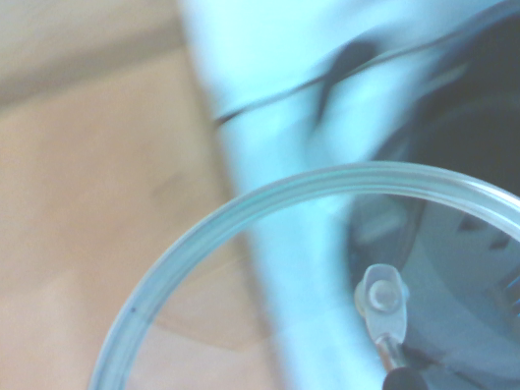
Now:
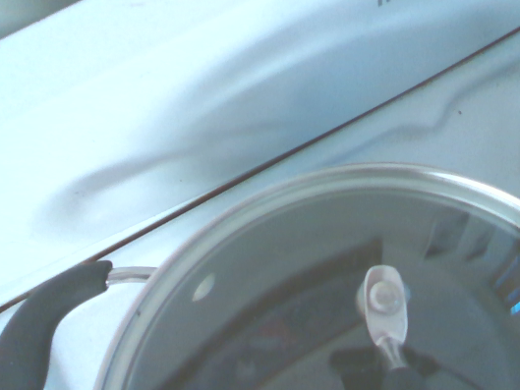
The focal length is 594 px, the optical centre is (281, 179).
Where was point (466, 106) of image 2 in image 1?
out of view
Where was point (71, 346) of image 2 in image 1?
[281, 145]
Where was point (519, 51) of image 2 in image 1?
out of view
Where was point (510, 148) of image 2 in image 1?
out of view
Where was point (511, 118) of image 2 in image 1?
out of view
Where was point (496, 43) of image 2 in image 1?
out of view
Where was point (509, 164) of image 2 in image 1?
out of view
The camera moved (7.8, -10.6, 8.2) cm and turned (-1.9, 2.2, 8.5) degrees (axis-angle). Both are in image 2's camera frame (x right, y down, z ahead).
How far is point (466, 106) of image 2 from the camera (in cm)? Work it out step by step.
Same point in image 1: out of view, so can't triangulate
Depth by eye: about 30.9 cm
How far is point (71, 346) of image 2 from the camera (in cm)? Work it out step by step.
Same point in image 1: (281, 145)
Lens distortion: small
Corrected for the turn = (281, 145) rotated by (1.9, -2.2, -8.5) degrees = (252, 127)
Shift in y = 127 - 346 = -219 px
Pixels from centre = 127 - 179 = -52 px
Depth = (focal length * move down - pixels from centre * move ahead) / shift = (594 * (-10.6) - (-52) * 8.2) / (-219) = (-6296.4 - (-426.4)) / (-219) = -5870 / (-219) = 26.8 cm
